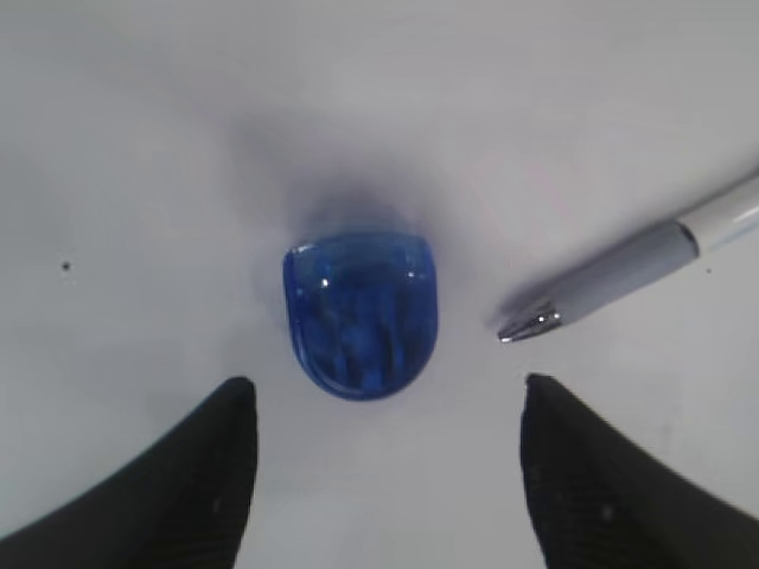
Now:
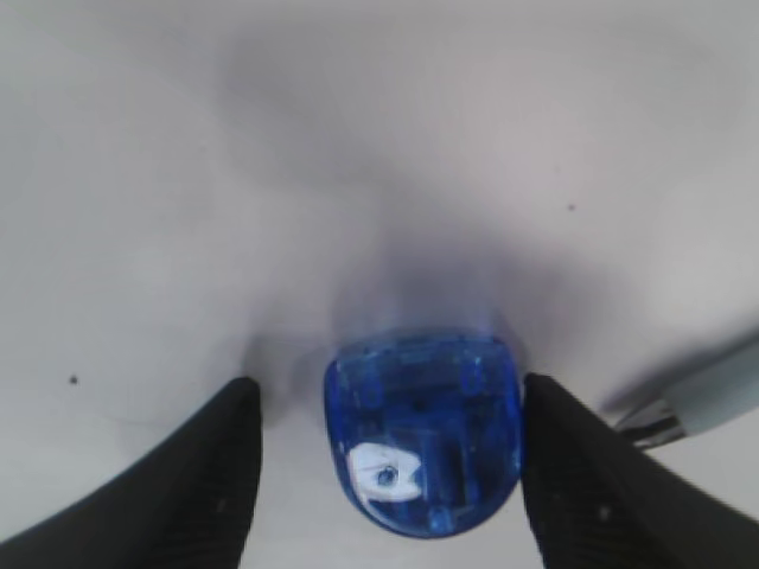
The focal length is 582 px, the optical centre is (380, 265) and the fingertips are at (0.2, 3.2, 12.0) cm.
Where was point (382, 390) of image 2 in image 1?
[329, 269]
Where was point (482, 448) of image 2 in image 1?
[407, 320]
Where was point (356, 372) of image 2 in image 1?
[309, 256]
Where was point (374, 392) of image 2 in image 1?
[323, 271]
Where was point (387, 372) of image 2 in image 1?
[333, 256]
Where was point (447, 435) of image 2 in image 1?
[379, 308]
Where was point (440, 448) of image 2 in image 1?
[373, 319]
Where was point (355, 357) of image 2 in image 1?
[307, 247]
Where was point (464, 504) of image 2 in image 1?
[391, 367]
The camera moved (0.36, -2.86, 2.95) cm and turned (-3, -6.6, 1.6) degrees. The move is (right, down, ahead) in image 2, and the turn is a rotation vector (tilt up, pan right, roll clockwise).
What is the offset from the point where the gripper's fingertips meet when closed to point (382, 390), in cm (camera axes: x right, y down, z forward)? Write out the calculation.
Same point in image 1: (329, 269)
Lens distortion: small
With the camera's turn undone = (329, 269) rotated by (3, 6.6, -1.6) degrees = (396, 239)
Parallax in y = 239 - 390 = -151 px
Pixels from centre = 239 - 265 = -26 px
Depth = (focal length * move down - pixels from centre * move ahead) / parallax = (582 * (-2.86) - (-26) * 2.95) / (-151) = (-1664.52 - (-76.7)) / (-151) = -1587.82 / (-151) = 10.5 cm
Right of the camera = (x - centre x) * depth / focal length = (382 - 380) * 10.5 / 582 = 0.0 cm
Down from the camera = (y - centre y) * depth / focal length = (390 - 265) * 10.5 / 582 = 2.3 cm
Offset = (right, down, depth) - fingertips = (0.0, 2.3, 10.5) - (0.2, 3.2, 12.0) = (-0.2, -0.9, -1.5) cm
Would closing now pinch that exact spot? maybe
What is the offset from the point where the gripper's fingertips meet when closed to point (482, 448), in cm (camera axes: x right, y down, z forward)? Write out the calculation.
Same point in image 1: (407, 320)
Lens distortion: small
With the camera's turn undone = (407, 320) rotated by (3, 6.6, -1.6) degrees = (476, 288)
Parallax in y = 288 - 448 = -160 px
Pixels from centre = 288 - 265 = 23 px
Depth = (focal length * move down - pixels from centre * move ahead) / parallax = (582 * (-2.86) - 23 * 2.95) / (-160) = (-1664.52 - 67.85) / (-160) = -1732.37 / (-160) = 10.8 cm
Right of the camera = (x - centre x) * depth / focal length = (482 - 380) * 10.8 / 582 = 1.9 cm
Down from the camera = (y - centre y) * depth / focal length = (448 - 265) * 10.8 / 582 = 3.4 cm
Offset = (right, down, depth) - fingertips = (1.9, 3.4, 10.8) - (0.2, 3.2, 12.0) = (1.7, 0.2, -1.2) cm
Would closing now pinch that exact spot? yes
